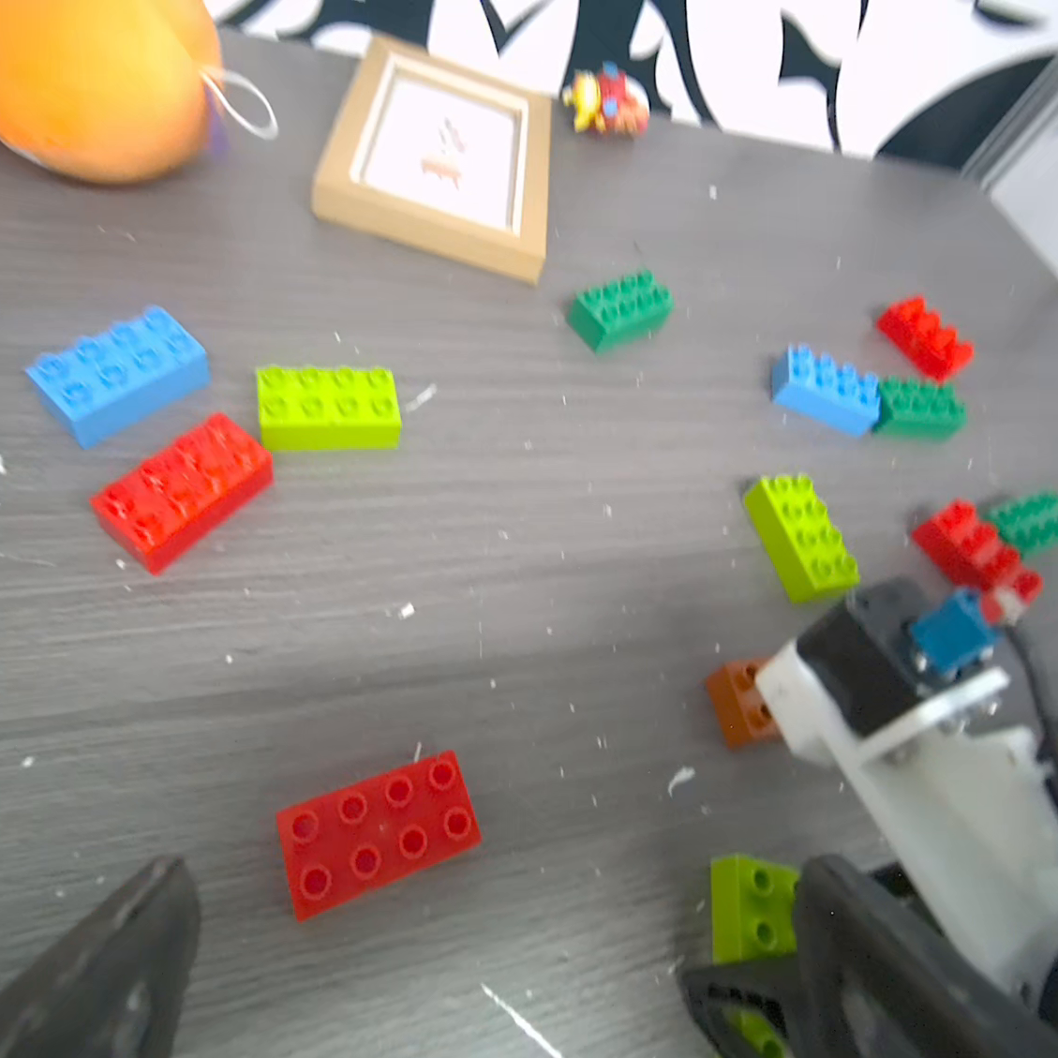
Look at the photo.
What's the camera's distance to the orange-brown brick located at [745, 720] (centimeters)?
About 27.2 cm
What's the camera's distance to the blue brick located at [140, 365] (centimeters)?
About 27.8 cm
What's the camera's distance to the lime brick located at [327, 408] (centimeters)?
About 29.5 cm
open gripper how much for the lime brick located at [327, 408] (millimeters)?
About 37 mm
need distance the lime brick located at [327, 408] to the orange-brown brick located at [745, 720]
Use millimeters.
About 229 mm
